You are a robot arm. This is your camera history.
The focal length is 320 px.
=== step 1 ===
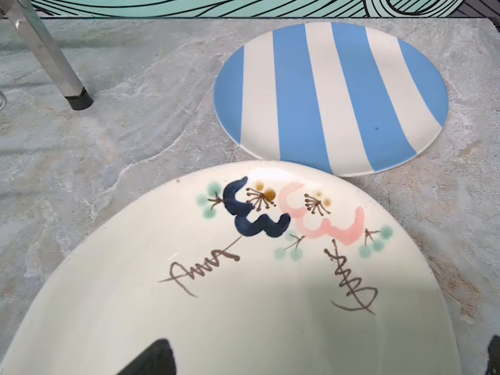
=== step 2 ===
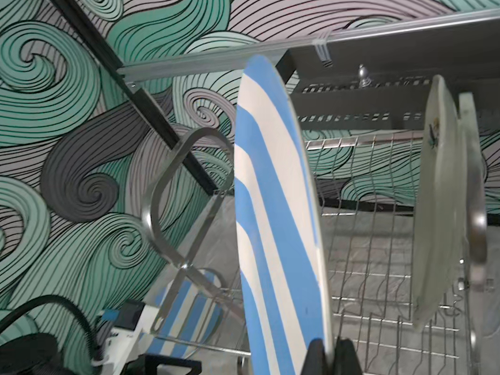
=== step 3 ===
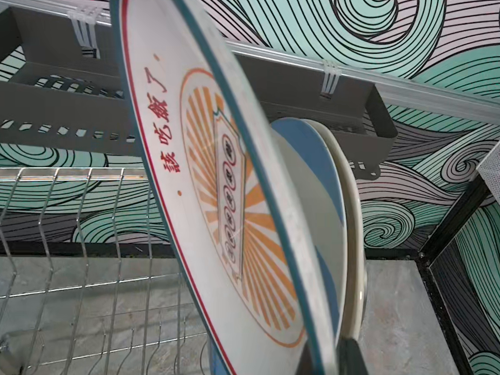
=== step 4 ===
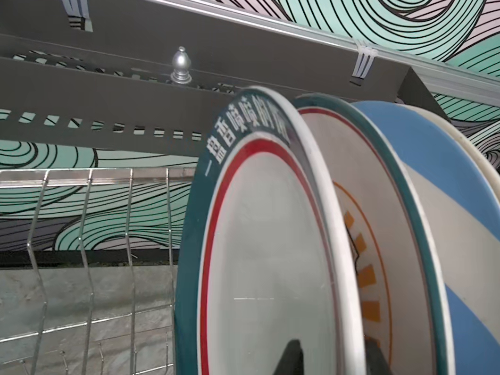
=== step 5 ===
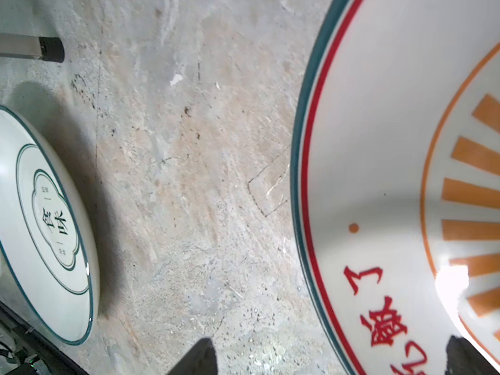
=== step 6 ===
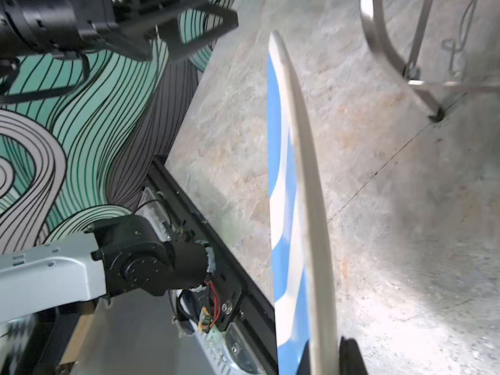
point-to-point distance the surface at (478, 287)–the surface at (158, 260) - 35.7 cm
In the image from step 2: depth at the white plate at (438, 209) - 17.0 cm
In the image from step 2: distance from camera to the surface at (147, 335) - 49.1 cm
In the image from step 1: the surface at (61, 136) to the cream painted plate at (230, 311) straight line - 19.7 cm
